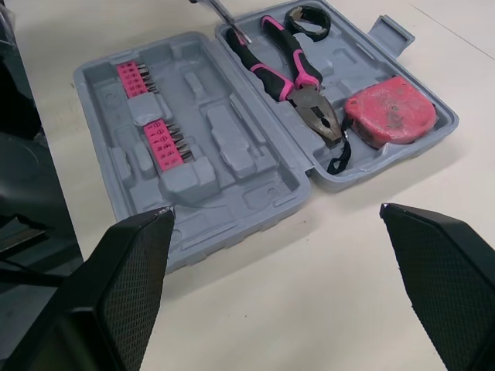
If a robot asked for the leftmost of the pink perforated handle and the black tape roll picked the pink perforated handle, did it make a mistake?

no

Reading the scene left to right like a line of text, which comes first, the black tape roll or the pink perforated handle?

the pink perforated handle

